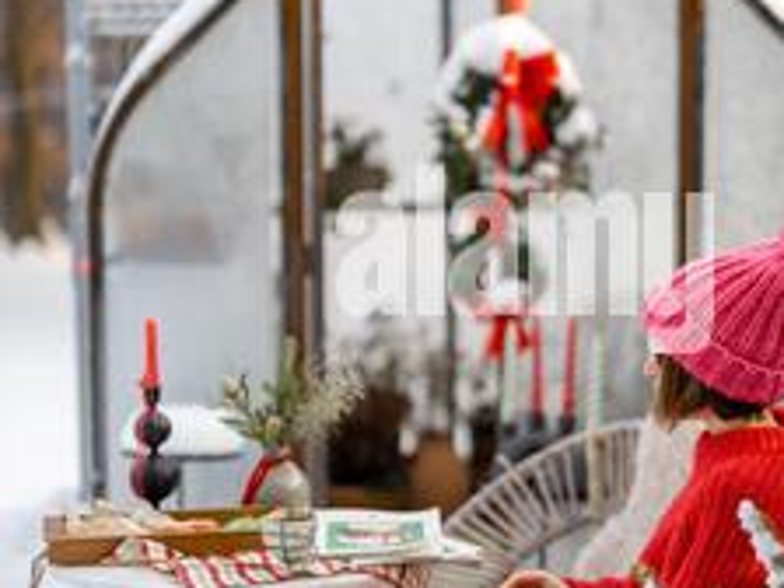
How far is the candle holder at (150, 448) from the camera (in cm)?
434.8
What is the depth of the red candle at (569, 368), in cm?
724.0
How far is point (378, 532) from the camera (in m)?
4.133
